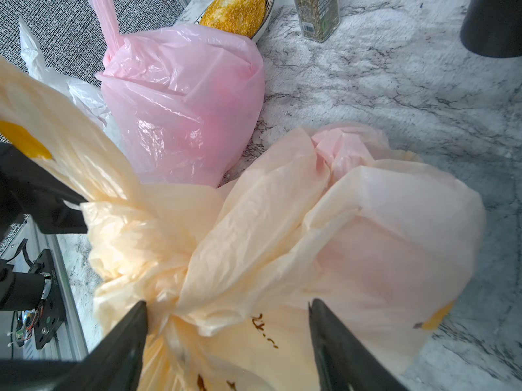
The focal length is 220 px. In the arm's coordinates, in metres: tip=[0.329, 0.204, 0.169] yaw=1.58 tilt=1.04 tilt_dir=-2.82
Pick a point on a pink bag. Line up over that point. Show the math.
Pink bag: pixel (182, 78)
Going straight down, the gripper lands at: (304, 317)
Gap right in the image ~ -0.086 m
Gap up in the image ~ 0.243 m
Image right, in the arm's axes = (cos(yaw), sin(yaw)) = (cos(1.58), sin(1.58)) = (-0.009, 1.000)
Image up, in the arm's axes = (-sin(yaw), cos(yaw)) = (-1.000, -0.009)
Move = gap right * image right + gap up * image up = -0.086 * (-0.009, 1.000) + 0.243 * (-1.000, -0.009) = (-0.242, -0.088) m
New position = tip + move = (0.329, 0.204) + (-0.242, -0.088) = (0.087, 0.116) m
Distance to move = sqrt((-0.242)**2 + (-0.088)**2) = 0.258 m
Lined up before the move (within 0.02 m)? 0.258 >= 0.02, so no
